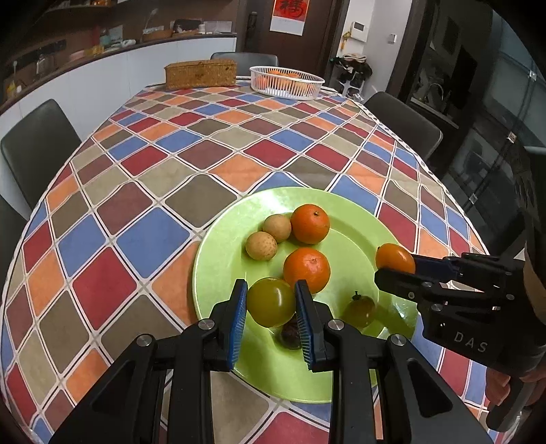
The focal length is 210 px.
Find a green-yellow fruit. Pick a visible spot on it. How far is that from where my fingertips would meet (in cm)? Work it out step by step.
Where the fingertips would meet: pixel (270, 287), depth: about 13.1 cm
Green-yellow fruit: pixel (271, 301), depth: about 10.6 cm
Forward = object depth - fingertip depth = 10.6 - 13.1 = -2.5 cm
Right of the fingertips: about 0.1 cm
Down from the fingertips: about 0.2 cm
Straight-line distance = sqrt(forward^2 + right^2 + down^2) = sqrt((-2.5)^2 + 0.1^2 + 0.2^2) = 2.5 cm
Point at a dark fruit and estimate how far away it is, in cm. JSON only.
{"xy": [290, 335], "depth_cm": 14.0}
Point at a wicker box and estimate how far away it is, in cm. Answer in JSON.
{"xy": [200, 73], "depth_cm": 54.4}
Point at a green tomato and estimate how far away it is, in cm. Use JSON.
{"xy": [360, 310], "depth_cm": 15.5}
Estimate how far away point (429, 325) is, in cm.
7.5
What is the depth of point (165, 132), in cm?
34.8
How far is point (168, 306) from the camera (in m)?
0.160
